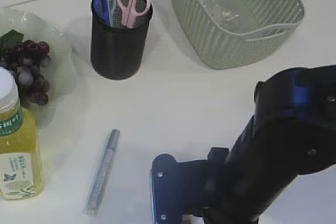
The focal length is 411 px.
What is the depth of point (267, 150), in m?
0.307
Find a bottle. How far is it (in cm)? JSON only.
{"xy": [8, 141], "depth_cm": 40.7}
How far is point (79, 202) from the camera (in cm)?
53.5
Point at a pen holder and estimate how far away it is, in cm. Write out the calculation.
Location: (120, 39)
Edge pixels: (91, 31), (147, 32)
Size in the image = √((147 − 91)² + (32 − 31)²) = 56 px
Real size ≈ 7.6 cm
Depth = focal length × real size ÷ size in the image = 411 × 7.6 ÷ 56 = 55.8 cm
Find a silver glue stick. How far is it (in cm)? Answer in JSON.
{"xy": [100, 170], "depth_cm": 54.7}
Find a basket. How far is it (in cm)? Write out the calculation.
Location: (237, 23)
Edge pixels: (179, 25), (298, 25)
Size in the image = 298 − 179 = 119 px
Real size ≈ 17.9 cm
Depth = focal length × real size ÷ size in the image = 411 × 17.9 ÷ 119 = 61.8 cm
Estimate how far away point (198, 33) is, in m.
0.622
